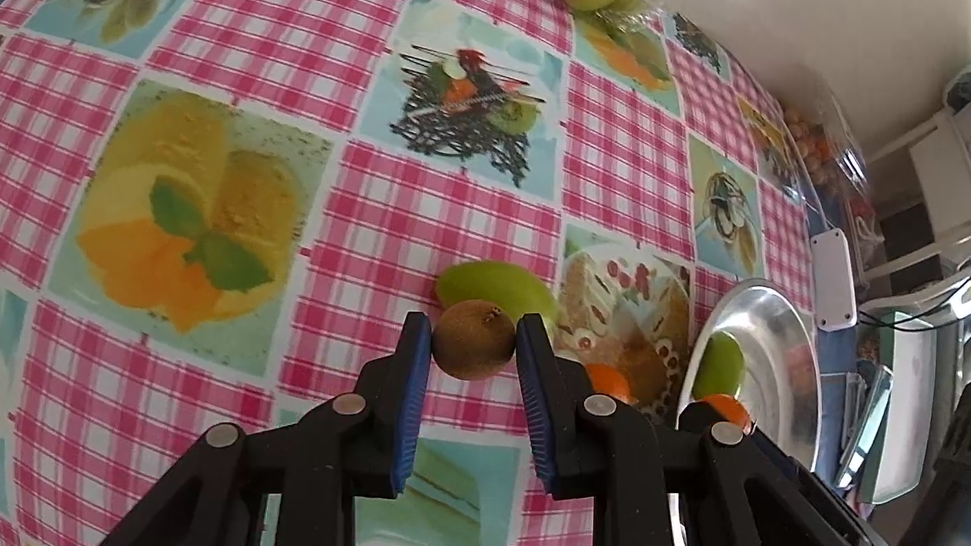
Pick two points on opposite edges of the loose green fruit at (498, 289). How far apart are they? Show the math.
Physical size ~ 5.2 cm
Endpoints: (438, 277), (555, 301)
Size in the image = sqrt((555 - 438)**2 + (301 - 277)**2) = 119 px
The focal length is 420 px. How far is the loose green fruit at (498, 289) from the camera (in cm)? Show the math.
Distance = focal length * physical size / size in the image = 420 * 5.2 / 119 = 18.4 cm
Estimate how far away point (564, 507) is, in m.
0.177
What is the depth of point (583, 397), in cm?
8.0
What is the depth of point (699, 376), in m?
0.224
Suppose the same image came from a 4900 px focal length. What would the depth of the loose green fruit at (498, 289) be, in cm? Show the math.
Distance = focal length * physical size / size in the image = 4900 * 5.2 / 119 = 214.1 cm
